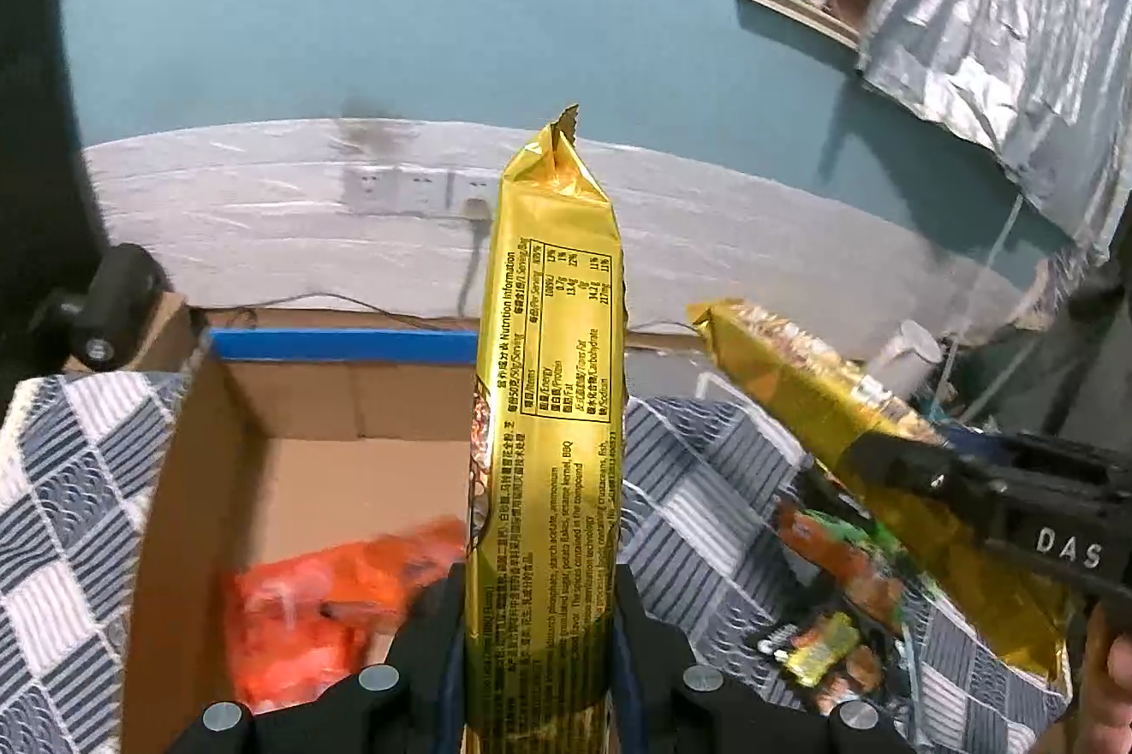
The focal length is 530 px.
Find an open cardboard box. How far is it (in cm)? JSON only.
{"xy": [197, 508], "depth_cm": 26.1}
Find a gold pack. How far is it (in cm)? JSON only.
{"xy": [546, 466], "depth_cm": 9.9}
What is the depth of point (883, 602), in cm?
32.3
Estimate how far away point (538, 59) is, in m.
0.571
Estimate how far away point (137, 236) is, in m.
0.690
